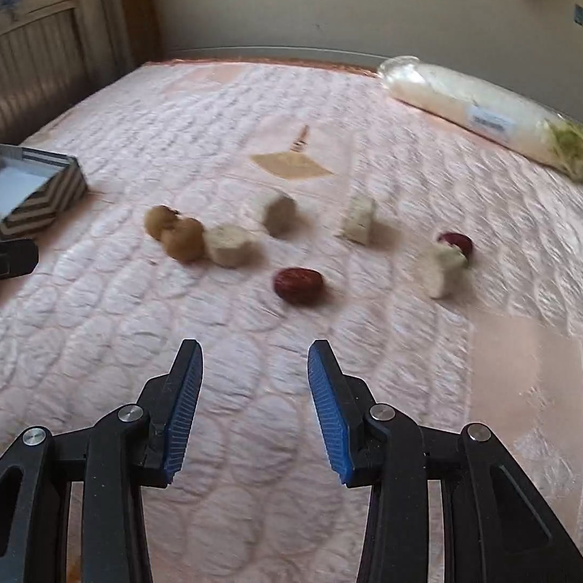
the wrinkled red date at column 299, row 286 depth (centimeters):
18
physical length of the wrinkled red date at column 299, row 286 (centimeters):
3
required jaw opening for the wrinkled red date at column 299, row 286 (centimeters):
2
